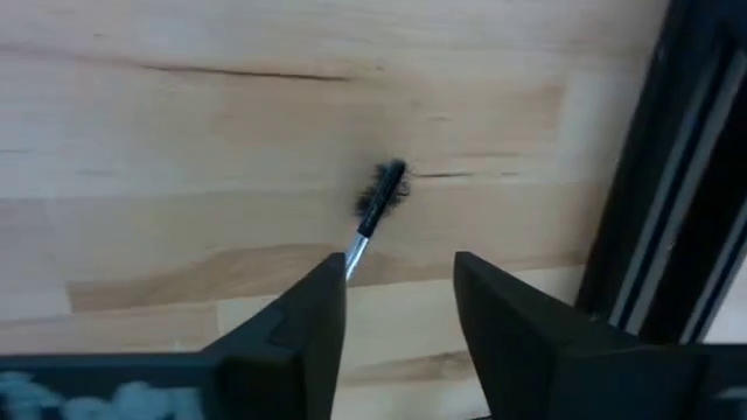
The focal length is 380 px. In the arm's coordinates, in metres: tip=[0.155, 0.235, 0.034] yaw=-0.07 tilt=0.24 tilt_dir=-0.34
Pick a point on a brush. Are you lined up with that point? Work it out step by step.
Brush: at (385, 194)
Where the gripper would land: (372, 209)
Gap right in the picture: about 0.006 m
Gap up in the picture: about 0.006 m
Picture right, in the arm's axes = (cos(yaw), sin(yaw)) = (cos(-0.07), sin(-0.07)) = (0.998, -0.070)
Picture up, in the arm's axes = (-sin(yaw), cos(yaw)) = (0.070, 0.998)
Move = gap right * picture right + gap up * picture up = 0.006 * (0.998, -0.070) + 0.006 * (0.070, 0.998) = (0.006, 0.006) m
Target = tip + move = (0.155, 0.235) + (0.006, 0.006) = (0.161, 0.241) m
Length of the move = sqrt(0.006^2 + 0.006^2) = 0.008 m
Lined up (within 0.02 m)? 0.008 < 0.02, so yes
